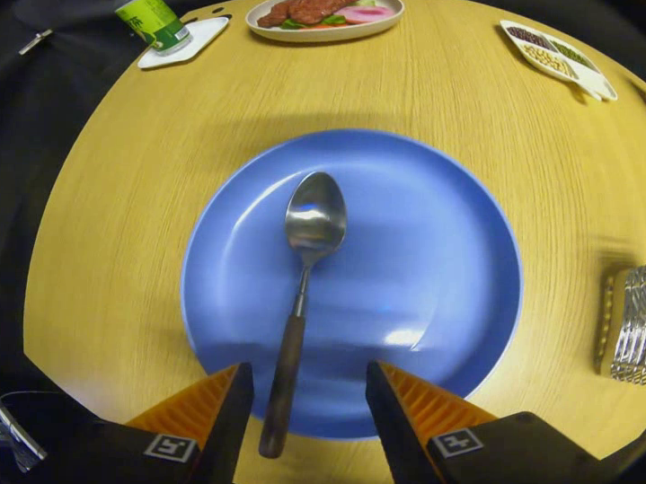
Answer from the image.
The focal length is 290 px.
1. Compared with the spot at pixel column 279, row 219, is the spot at pixel column 420, row 50 closer to the camera?
nope
2. Which is at a greater distance from the camera, the spoon near column 303, row 279 or the spot at pixel column 101, row 288?
spot at pixel column 101, row 288
3. Check the photo: how much farther is the spot at pixel column 163, row 91 than the spot at pixel column 197, row 198, in centimeters? Just the number.
6.0
